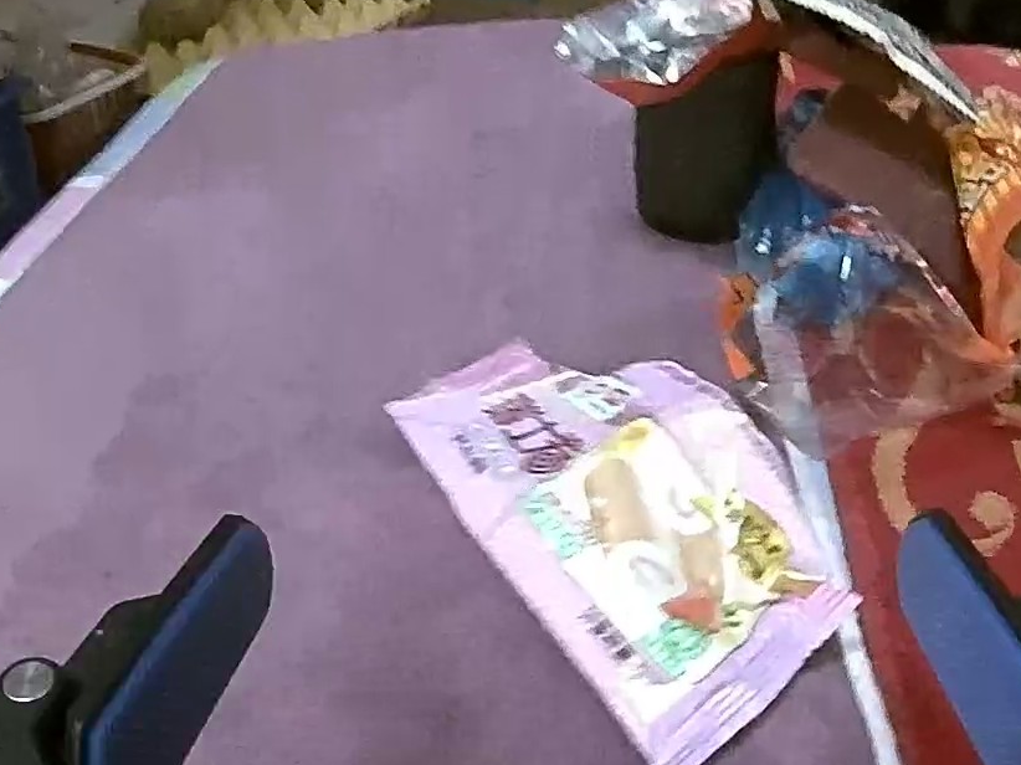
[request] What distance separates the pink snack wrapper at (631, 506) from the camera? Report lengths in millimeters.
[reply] Maybe 169 millimeters.
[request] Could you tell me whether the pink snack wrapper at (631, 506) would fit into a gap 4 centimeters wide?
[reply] Nope.
